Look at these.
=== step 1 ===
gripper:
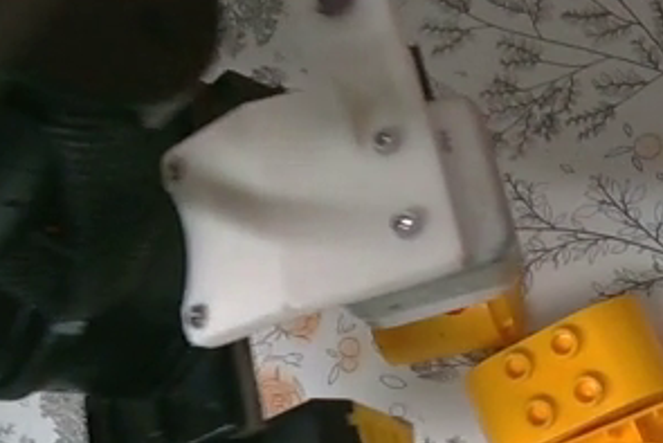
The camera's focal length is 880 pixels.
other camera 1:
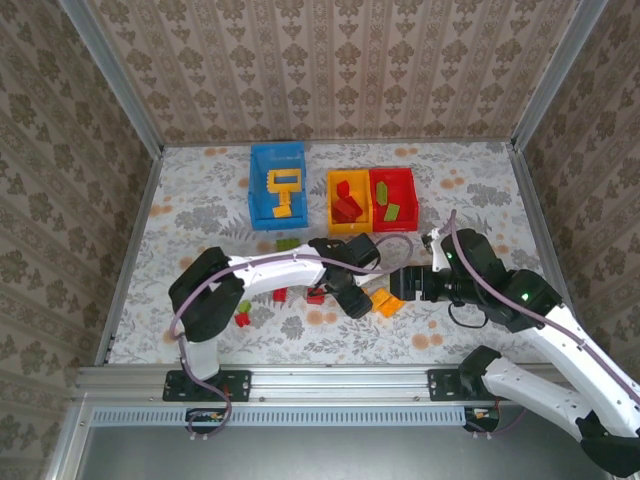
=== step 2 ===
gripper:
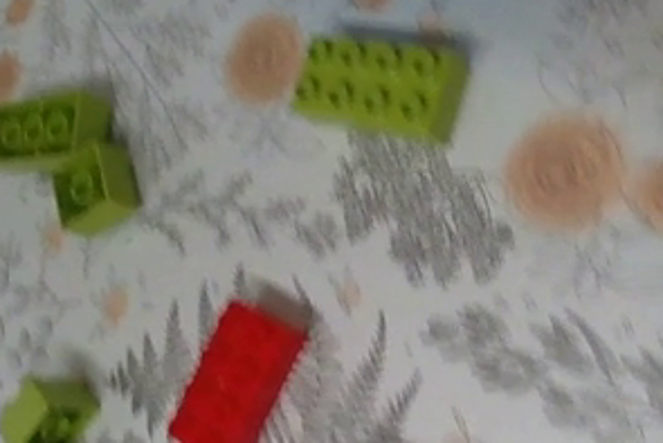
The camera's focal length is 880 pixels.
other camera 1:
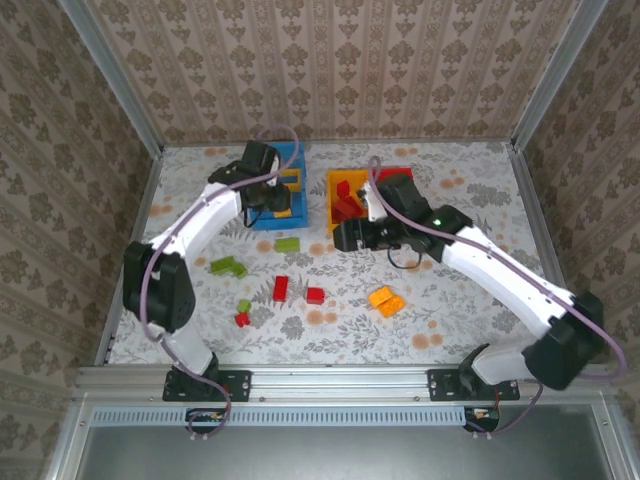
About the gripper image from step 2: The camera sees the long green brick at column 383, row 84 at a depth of 13 inches.
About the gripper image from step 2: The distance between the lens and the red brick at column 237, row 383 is 14 inches.
